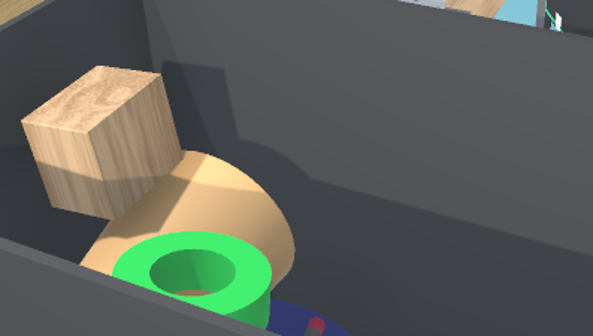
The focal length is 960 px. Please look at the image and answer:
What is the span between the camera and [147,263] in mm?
370

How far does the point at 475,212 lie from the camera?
44.6 centimetres

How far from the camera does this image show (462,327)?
490 millimetres

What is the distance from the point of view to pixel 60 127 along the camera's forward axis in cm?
38.7

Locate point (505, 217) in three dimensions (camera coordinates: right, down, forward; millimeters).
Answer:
(96, 23, 438)

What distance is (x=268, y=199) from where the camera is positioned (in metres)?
0.431

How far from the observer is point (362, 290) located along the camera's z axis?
513 millimetres

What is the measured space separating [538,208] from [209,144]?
0.179 meters

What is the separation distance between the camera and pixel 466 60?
404 mm

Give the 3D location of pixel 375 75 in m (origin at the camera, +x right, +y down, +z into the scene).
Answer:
(0.036, -0.042, 0.433)

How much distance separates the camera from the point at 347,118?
0.455 m
